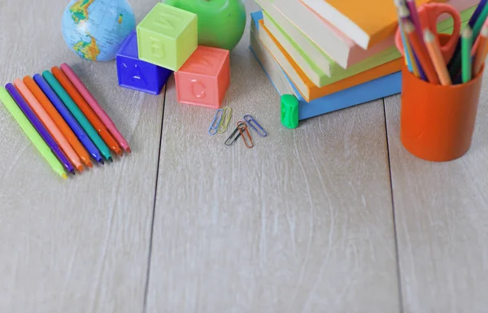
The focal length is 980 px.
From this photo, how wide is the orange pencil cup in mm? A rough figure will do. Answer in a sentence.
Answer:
A gripper closing on the orange pencil cup needs an opening of about 77 millimetres.
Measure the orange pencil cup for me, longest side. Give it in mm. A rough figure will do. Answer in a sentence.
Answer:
The true length of the orange pencil cup, not its pixel size, is 112 millimetres.
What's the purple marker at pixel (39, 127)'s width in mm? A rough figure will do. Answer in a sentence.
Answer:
For the purple marker at pixel (39, 127), the width is 9 millimetres.
